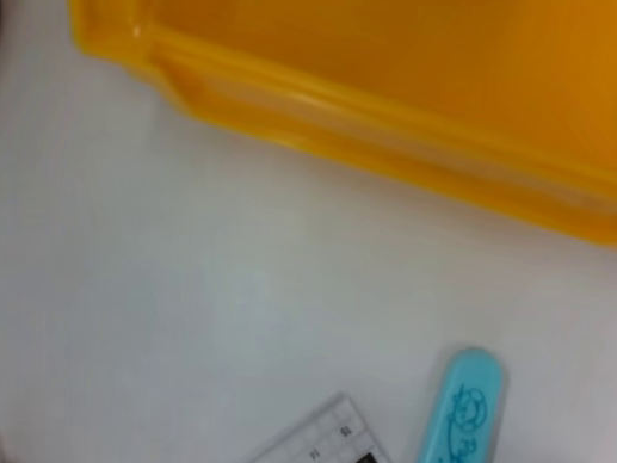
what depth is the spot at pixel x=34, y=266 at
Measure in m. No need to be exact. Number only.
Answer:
0.19
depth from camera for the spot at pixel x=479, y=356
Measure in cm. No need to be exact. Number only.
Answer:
19
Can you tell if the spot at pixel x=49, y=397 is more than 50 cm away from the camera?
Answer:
no
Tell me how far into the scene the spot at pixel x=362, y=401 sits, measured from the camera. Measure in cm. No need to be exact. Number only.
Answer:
19
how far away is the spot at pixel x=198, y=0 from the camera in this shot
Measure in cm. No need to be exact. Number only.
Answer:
17
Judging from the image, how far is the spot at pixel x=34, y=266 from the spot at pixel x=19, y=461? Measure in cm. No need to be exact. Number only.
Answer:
5
